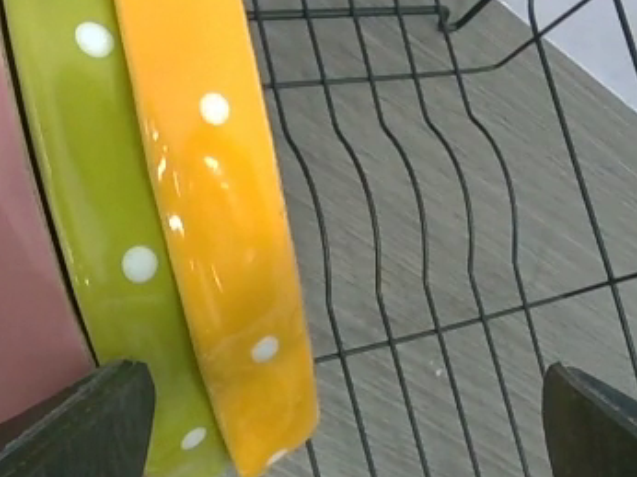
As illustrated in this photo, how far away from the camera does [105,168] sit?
0.142m

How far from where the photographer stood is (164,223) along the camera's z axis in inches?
5.69

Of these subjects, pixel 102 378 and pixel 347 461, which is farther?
pixel 347 461

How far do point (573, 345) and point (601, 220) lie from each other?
0.274ft

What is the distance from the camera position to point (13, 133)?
0.445 feet

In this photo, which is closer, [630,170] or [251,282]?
[251,282]

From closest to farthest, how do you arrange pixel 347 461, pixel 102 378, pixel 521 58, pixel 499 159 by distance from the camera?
pixel 102 378
pixel 347 461
pixel 499 159
pixel 521 58

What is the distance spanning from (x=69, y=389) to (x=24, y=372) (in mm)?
14

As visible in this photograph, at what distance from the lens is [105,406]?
0.407 ft

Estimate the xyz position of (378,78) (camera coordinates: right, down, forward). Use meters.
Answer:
(0.033, -0.086, 0.398)

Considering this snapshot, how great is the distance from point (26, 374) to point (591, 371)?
34.5 cm

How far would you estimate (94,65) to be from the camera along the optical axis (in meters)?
0.144

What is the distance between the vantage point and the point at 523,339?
15.46 inches

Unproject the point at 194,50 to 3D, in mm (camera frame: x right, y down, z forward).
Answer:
(-25, -37, 150)

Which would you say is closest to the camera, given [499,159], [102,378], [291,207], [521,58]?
[102,378]

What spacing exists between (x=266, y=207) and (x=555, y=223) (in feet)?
1.014

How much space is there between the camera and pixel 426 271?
0.378m

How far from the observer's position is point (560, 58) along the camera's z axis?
458mm

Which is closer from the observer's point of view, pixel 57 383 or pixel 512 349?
pixel 57 383

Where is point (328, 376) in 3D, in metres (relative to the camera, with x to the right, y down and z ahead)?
(0.005, 0.066, 0.343)

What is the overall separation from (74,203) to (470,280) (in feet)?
0.924

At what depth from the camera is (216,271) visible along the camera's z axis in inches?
5.85

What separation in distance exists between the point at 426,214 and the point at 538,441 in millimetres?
137
